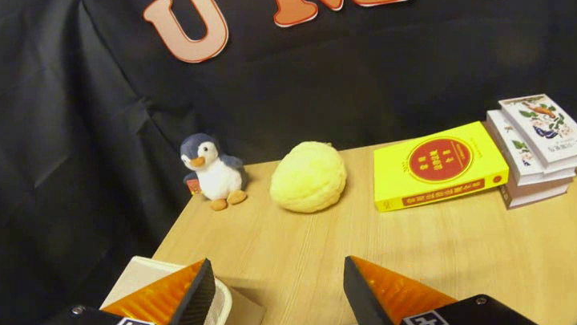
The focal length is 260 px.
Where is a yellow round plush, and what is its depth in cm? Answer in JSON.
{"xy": [307, 186], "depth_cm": 50.1}
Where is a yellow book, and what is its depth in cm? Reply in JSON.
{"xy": [442, 166], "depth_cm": 41.7}
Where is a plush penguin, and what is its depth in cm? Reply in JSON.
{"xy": [218, 174], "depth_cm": 66.0}
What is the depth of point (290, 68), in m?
0.68
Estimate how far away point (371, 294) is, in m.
0.10
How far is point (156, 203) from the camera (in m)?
1.06
